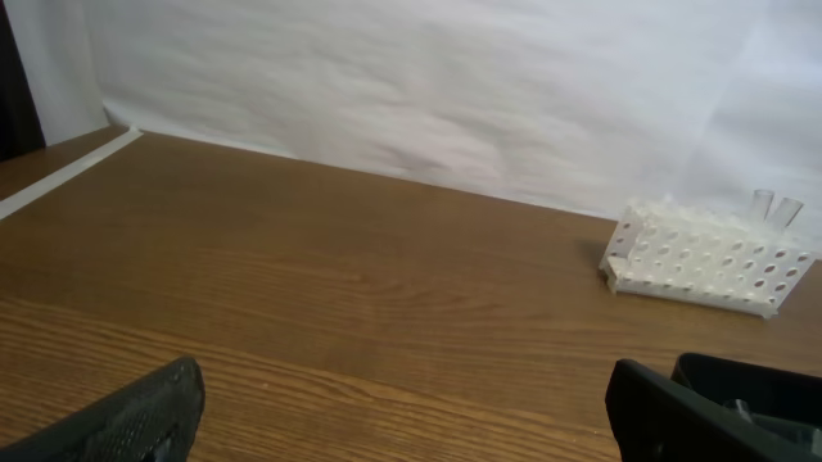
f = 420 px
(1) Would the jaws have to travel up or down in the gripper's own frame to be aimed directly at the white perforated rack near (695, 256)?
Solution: down
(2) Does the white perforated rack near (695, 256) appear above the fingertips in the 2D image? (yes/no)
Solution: yes
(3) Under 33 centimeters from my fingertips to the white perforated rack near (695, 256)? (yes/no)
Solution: no
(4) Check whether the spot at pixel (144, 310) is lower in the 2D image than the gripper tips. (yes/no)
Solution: no
